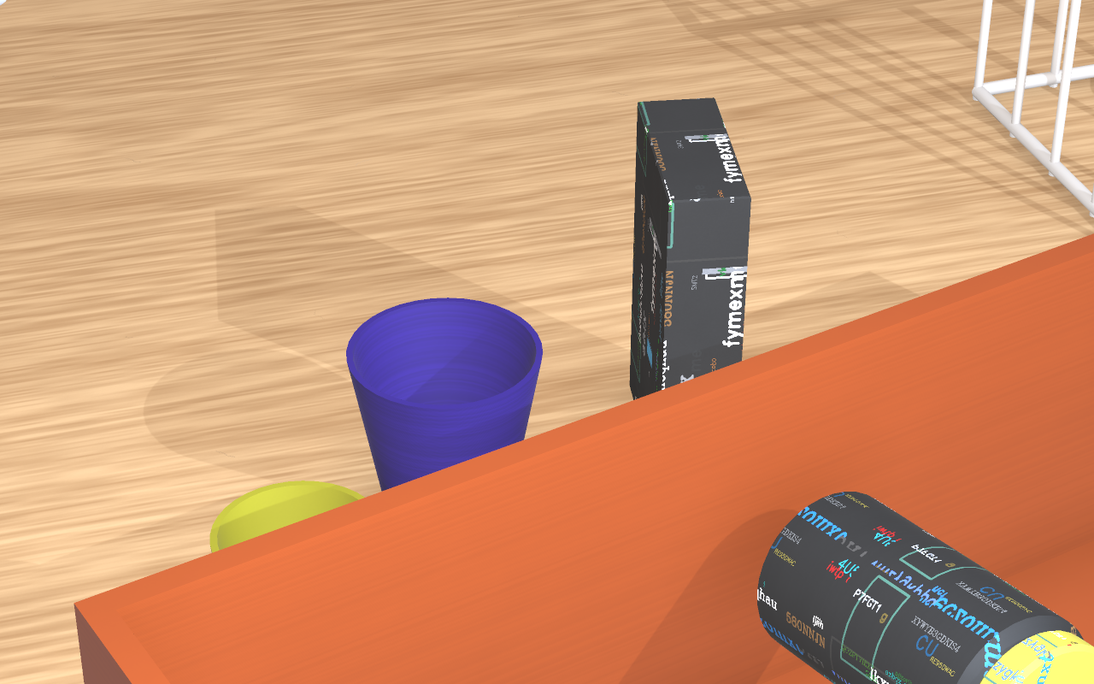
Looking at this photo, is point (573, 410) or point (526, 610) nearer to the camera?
point (526, 610)

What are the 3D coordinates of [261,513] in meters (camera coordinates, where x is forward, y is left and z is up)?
(1.059, 0.118, -0.071)

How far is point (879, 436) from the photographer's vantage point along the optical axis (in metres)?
1.065

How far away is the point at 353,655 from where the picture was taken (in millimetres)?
960

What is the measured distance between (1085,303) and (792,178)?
0.387 meters

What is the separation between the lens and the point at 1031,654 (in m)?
0.924

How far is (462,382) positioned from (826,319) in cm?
22.0

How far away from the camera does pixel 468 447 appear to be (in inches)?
45.88

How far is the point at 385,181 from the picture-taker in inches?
57.46

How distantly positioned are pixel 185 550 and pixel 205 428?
9.5cm

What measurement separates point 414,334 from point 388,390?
1.15 inches

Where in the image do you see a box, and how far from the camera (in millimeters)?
[686, 245], 1140 millimeters

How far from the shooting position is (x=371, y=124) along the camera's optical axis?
1514 mm

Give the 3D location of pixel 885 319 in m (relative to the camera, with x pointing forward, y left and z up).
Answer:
(1.038, -0.137, 0.009)

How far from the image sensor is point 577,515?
0.989m

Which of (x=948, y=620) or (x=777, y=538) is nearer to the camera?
(x=948, y=620)

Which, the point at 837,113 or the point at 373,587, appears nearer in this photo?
the point at 373,587

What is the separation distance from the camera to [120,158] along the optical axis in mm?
1480
